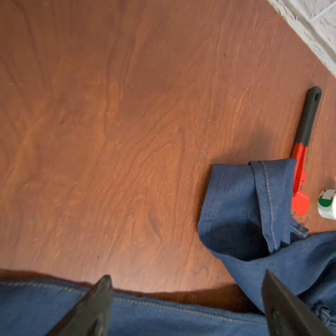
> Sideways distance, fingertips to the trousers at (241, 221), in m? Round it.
Maybe 0.09 meters to the right.
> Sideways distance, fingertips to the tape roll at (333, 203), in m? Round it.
Maybe 0.27 meters to the right.
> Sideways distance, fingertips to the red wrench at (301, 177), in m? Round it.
Maybe 0.20 meters to the right.
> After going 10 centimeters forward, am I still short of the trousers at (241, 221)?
yes
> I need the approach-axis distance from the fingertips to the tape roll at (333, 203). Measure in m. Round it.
That'd be 0.23 meters.
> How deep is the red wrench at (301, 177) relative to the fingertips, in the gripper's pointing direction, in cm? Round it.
Estimated 22 centimeters.
